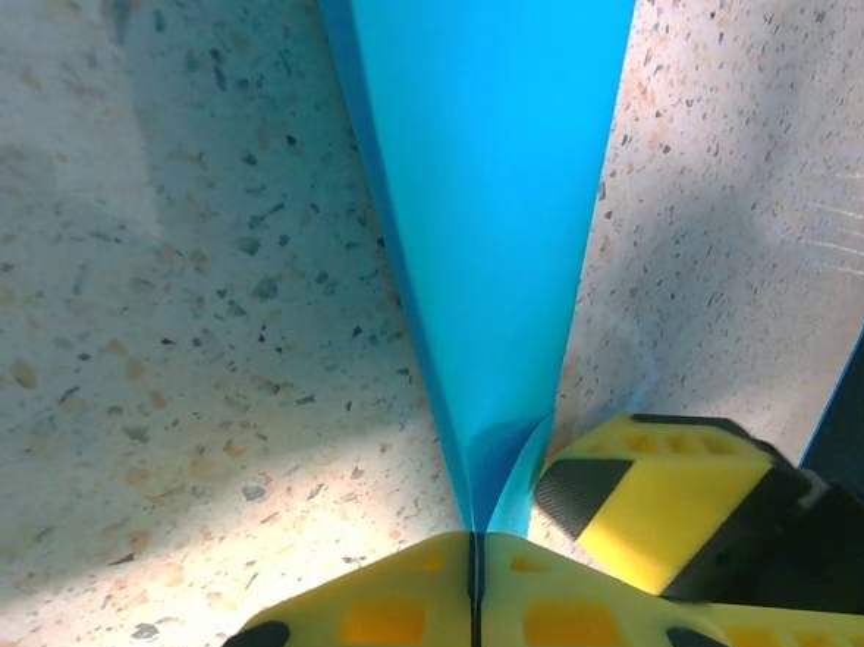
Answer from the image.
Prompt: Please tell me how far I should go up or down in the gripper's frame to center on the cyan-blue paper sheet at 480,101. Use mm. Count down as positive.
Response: -67

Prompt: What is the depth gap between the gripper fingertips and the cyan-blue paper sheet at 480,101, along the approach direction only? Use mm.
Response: 34

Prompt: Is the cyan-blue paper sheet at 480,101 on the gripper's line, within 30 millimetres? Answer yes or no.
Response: no

